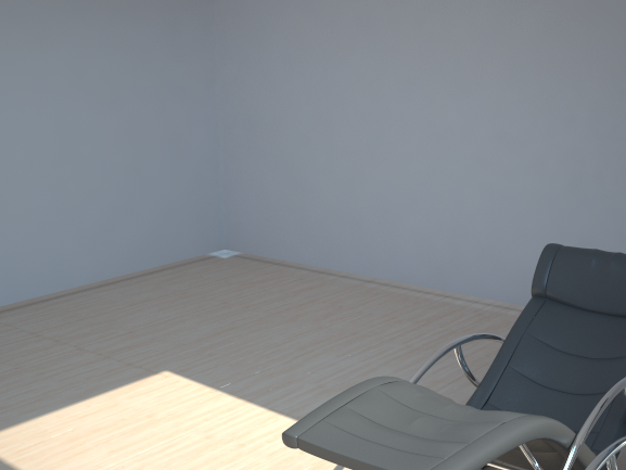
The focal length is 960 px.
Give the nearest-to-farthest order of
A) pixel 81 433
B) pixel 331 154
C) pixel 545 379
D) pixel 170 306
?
pixel 545 379 → pixel 81 433 → pixel 170 306 → pixel 331 154

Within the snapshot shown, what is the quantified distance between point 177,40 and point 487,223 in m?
3.04

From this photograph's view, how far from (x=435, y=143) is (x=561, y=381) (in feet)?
10.4

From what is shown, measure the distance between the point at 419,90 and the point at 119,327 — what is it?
2676mm

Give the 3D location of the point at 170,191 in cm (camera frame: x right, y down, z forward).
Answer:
(-117, -36, 811)

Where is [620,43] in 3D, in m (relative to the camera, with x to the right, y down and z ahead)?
(1.92, -1.19, 5.85)

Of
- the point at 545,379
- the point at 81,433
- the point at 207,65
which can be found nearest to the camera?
the point at 545,379

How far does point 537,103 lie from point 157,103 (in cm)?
318

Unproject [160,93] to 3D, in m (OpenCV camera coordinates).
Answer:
(-1.23, -1.15, 7.90)

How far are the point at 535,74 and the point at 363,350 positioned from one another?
2.15 m

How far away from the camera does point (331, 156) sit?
7.62 m

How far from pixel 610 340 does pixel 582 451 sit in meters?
0.82

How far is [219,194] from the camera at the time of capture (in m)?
8.52

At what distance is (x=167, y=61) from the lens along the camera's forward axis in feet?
26.0

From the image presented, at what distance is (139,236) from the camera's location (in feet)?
26.0

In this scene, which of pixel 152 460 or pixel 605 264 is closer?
pixel 605 264

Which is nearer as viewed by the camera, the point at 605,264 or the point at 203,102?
the point at 605,264

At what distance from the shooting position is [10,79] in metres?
6.91

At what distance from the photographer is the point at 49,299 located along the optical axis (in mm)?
7383

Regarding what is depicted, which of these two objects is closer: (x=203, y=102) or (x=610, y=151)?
(x=610, y=151)

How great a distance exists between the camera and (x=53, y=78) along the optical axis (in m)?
7.17

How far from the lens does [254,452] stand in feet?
15.2

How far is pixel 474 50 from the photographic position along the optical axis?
6.57 meters
